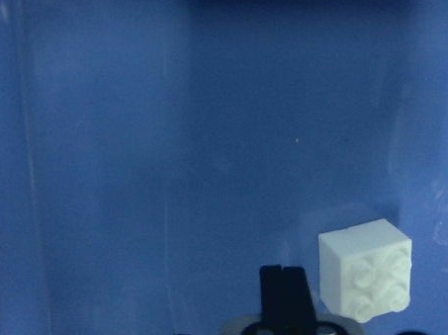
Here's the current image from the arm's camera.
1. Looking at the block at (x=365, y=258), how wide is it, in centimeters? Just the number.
3.6
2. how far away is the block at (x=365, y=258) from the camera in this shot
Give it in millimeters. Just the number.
177
